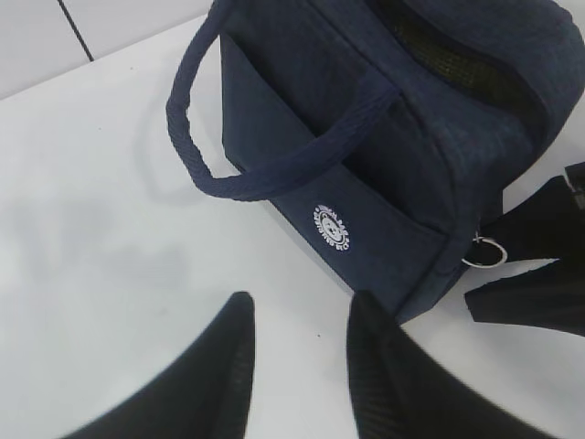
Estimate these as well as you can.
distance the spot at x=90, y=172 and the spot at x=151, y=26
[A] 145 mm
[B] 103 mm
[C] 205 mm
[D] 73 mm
C
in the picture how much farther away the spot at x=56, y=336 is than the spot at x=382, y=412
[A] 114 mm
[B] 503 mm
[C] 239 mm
C
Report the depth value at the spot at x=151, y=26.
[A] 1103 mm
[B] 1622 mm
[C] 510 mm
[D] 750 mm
C
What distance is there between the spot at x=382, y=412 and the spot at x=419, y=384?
10 mm
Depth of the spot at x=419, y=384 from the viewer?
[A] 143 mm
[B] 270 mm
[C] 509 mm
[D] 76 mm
D
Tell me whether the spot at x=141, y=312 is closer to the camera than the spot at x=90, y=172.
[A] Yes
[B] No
A
